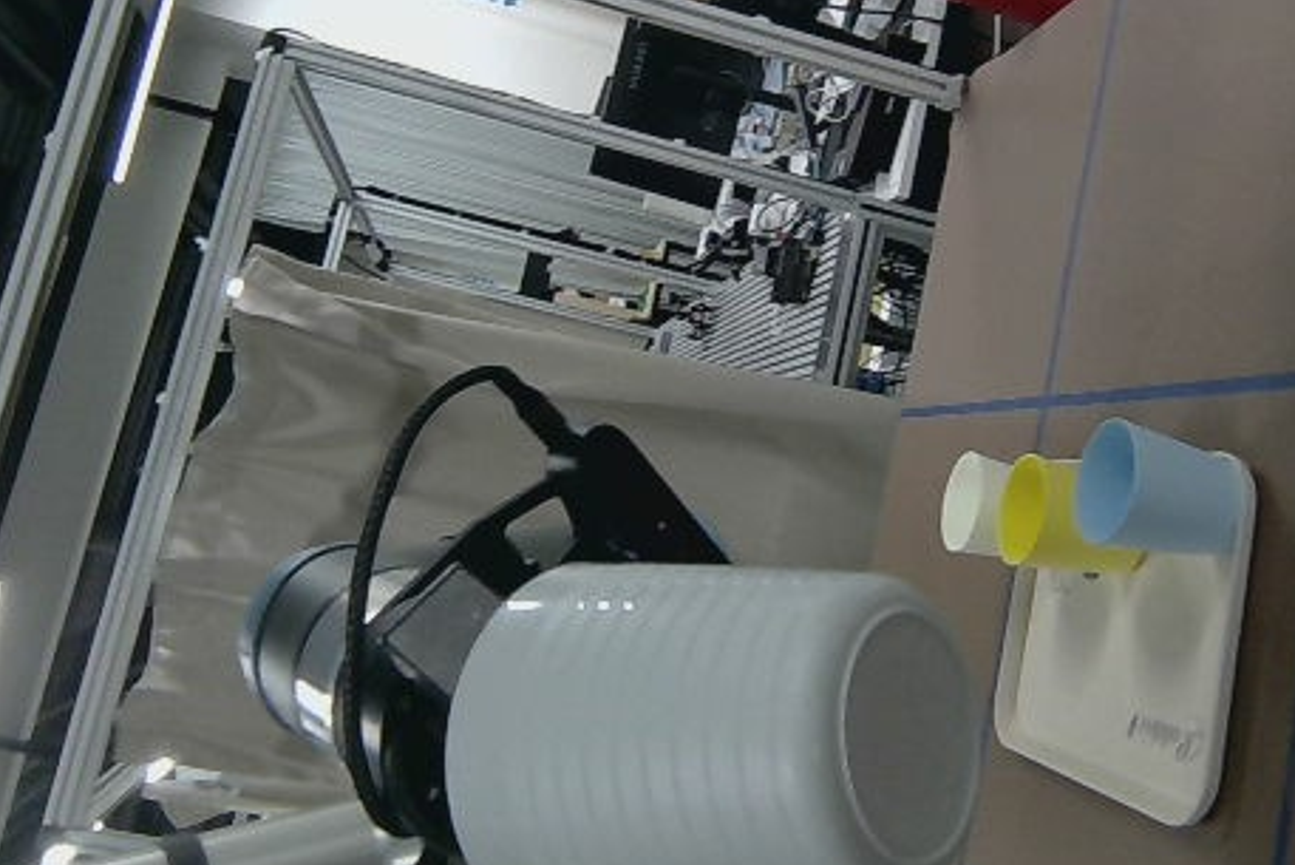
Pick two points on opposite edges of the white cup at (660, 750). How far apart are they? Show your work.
True size: about 13.0 cm
Edge pixels: (446, 750), (976, 750)
Size in pixels = 976 - 446 = 530 px
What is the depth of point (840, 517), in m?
2.070
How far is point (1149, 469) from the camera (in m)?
0.747
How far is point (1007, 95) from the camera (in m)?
1.392
